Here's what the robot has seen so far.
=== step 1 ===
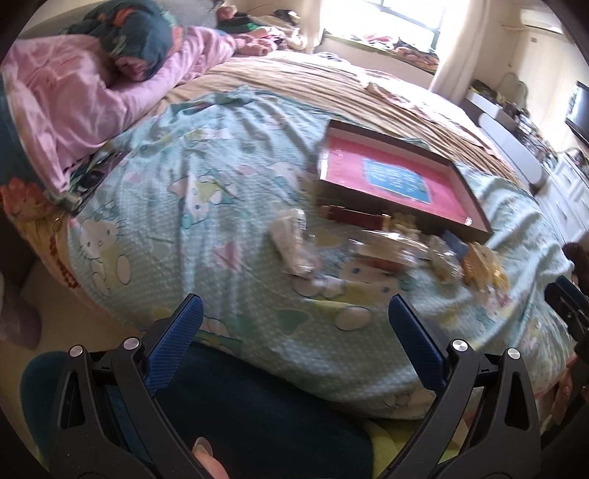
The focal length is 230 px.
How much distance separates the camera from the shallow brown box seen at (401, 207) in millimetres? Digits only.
261
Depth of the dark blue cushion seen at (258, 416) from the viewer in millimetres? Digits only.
150
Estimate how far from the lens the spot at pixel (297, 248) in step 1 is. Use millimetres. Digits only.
210
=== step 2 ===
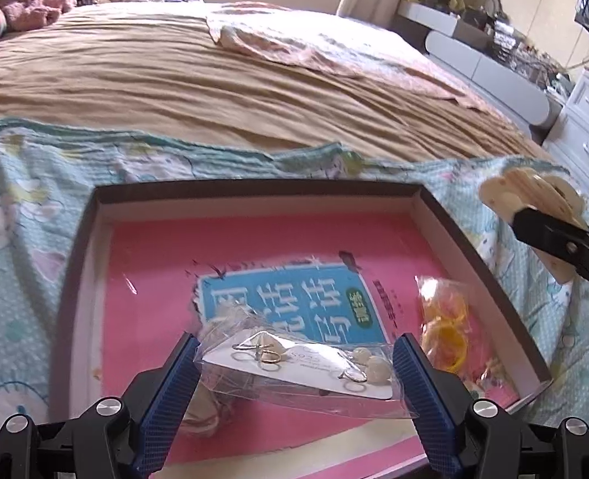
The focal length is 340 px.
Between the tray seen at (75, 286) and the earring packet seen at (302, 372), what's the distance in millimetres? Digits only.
149
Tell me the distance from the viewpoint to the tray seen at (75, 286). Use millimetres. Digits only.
175
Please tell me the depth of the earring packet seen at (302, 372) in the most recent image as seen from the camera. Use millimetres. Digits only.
119
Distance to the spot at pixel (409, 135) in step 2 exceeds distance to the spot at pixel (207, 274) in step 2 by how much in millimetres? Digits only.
262
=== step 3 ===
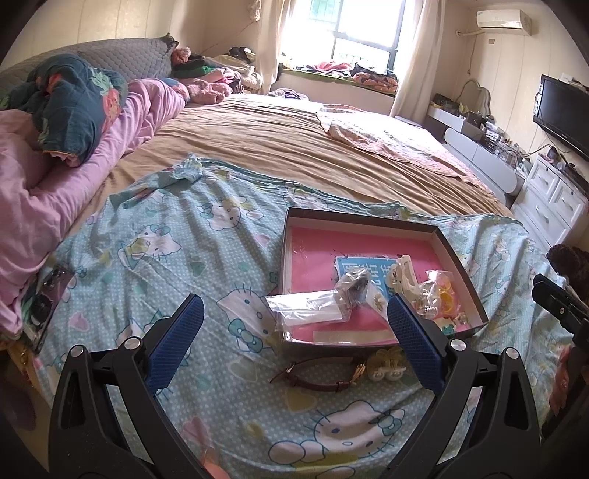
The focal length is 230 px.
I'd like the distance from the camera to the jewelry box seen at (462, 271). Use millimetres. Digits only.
307
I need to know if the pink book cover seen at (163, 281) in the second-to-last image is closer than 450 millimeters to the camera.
Yes.
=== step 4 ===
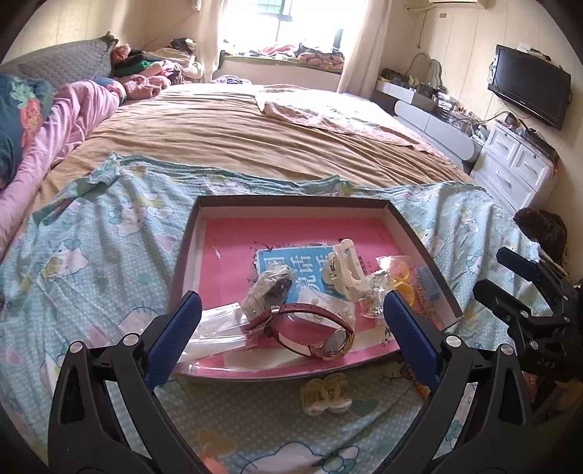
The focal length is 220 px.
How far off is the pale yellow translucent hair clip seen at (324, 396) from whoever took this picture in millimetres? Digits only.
143
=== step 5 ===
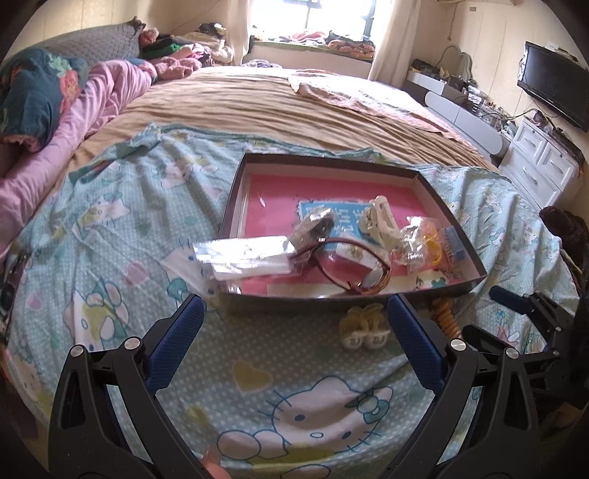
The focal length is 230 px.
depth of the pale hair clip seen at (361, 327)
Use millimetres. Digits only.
170
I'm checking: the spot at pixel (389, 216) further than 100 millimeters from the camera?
Yes.
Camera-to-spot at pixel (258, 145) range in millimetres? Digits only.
408
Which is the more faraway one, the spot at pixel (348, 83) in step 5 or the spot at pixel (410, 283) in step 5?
spot at pixel (348, 83) in step 5
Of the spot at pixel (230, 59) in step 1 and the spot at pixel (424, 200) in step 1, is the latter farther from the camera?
No.
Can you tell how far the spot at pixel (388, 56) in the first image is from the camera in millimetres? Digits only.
1942
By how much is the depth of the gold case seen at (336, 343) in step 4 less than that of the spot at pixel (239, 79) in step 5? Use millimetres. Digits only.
719
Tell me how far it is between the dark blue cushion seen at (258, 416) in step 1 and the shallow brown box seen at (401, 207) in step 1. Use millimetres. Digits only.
278
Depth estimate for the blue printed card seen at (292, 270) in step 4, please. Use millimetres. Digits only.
219
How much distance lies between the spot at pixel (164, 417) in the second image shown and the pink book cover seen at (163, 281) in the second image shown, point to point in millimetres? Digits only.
160
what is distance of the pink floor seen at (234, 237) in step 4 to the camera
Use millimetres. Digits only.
287
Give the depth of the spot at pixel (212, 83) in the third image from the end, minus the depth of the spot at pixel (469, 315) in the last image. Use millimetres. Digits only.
1139
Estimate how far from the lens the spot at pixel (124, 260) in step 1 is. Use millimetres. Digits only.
208
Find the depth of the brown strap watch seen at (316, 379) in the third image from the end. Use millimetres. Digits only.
202
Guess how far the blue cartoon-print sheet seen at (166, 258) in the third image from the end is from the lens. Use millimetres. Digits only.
297
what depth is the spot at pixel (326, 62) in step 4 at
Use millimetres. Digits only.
2135
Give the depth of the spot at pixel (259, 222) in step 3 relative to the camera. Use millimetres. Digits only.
382
